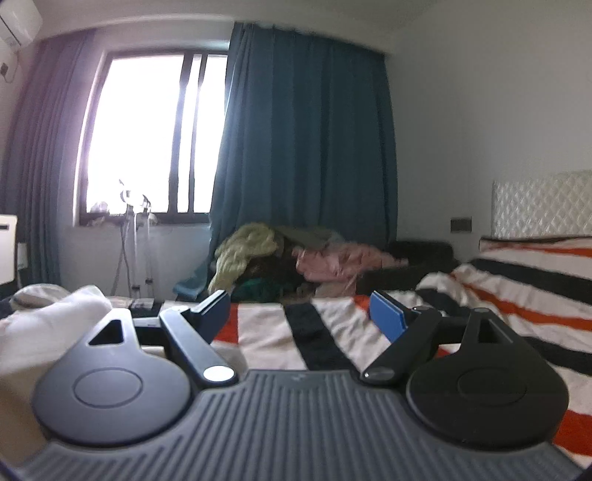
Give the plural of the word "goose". Geese
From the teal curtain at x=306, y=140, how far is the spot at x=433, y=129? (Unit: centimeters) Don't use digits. Ninety-two centimetres
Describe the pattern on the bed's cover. It has wide black and orange-red stripes on a white background.
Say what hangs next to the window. Long blue curtains hang on either side of the window.
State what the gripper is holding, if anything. The gripper isn't holding anything; its jaws are open and empty.
